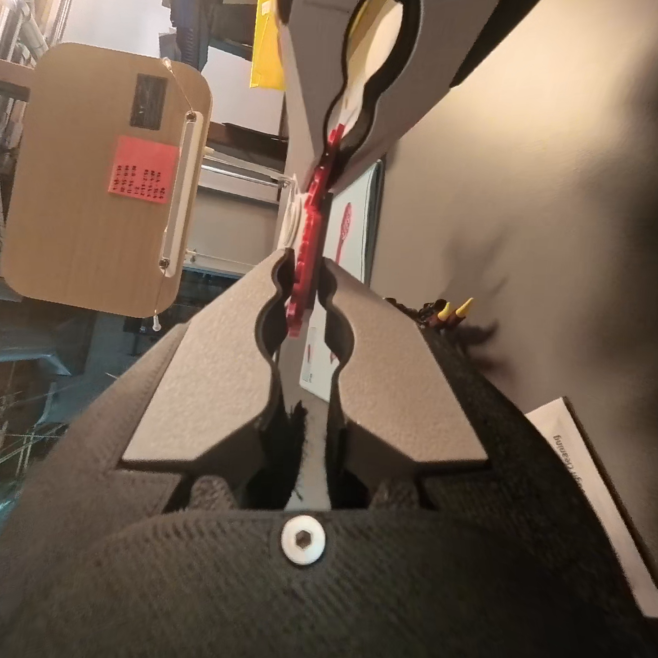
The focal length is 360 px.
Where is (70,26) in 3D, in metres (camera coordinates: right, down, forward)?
(-3.180, -3.723, 3.902)

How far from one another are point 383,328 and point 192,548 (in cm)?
6.3

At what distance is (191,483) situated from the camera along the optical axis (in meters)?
0.064

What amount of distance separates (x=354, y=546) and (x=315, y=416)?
289 millimetres

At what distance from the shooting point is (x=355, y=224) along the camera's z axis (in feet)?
0.965

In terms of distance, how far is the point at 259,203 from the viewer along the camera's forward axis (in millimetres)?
4251

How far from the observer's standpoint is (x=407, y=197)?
238 mm

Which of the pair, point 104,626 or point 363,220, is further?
point 363,220

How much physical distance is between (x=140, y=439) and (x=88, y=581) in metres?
0.023

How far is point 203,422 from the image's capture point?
0.234 ft

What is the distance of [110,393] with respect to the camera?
75 mm

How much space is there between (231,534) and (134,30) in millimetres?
6191

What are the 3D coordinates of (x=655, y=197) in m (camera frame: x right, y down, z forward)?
(0.096, -0.040, 0.110)

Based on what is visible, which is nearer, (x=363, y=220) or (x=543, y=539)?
(x=543, y=539)

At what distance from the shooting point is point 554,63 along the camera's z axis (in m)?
0.144

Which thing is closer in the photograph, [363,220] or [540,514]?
[540,514]

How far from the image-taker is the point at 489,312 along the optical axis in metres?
0.163

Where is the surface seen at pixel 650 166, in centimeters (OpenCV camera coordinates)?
(9.7, -5.0, 11.1)

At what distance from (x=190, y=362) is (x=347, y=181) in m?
0.104

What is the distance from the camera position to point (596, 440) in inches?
4.71

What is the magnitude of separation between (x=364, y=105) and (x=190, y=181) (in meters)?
0.382
